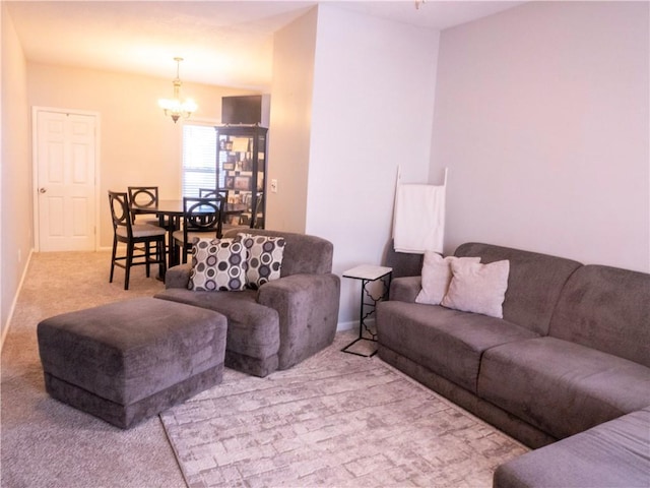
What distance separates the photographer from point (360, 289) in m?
4.06

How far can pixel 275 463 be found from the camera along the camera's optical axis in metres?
2.11

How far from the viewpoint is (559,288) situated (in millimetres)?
2848

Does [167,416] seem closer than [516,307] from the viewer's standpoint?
Yes

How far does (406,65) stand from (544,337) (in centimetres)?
246

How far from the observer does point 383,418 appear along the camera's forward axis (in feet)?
8.39

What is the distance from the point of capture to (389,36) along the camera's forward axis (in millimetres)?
3838

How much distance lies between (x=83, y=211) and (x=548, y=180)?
6.05 metres

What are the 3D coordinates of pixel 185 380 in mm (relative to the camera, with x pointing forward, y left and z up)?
(2559, 763, -747)

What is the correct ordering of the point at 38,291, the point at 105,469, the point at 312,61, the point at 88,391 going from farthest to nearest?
the point at 38,291
the point at 312,61
the point at 88,391
the point at 105,469

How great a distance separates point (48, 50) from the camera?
5.36m

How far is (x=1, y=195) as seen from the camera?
11.4 feet

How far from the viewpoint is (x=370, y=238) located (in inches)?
159

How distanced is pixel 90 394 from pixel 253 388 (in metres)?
0.88

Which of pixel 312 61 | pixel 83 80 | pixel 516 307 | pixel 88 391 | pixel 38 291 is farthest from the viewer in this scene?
pixel 83 80

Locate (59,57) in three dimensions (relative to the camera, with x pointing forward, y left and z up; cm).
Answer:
(571, 324, 228)

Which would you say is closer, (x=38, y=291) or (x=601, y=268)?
(x=601, y=268)

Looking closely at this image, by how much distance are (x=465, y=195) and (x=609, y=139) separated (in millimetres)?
1208

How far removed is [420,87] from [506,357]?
255 cm

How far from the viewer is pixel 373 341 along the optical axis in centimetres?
376

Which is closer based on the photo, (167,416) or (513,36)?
(167,416)

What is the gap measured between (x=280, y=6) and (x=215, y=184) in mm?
3978

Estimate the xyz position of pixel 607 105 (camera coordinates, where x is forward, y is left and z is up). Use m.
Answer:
(2.81, -1.70, 0.83)
